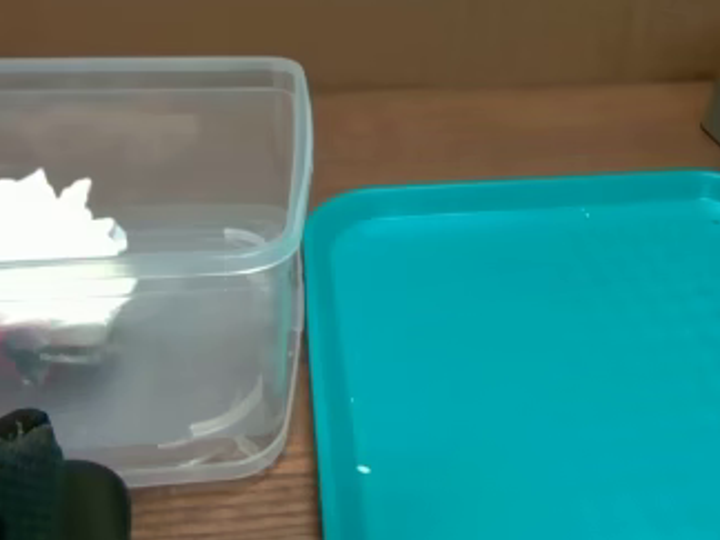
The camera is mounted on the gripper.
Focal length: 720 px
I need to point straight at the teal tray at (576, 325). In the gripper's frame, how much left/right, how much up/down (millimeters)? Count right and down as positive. (84, 147)
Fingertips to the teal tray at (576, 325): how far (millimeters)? 284
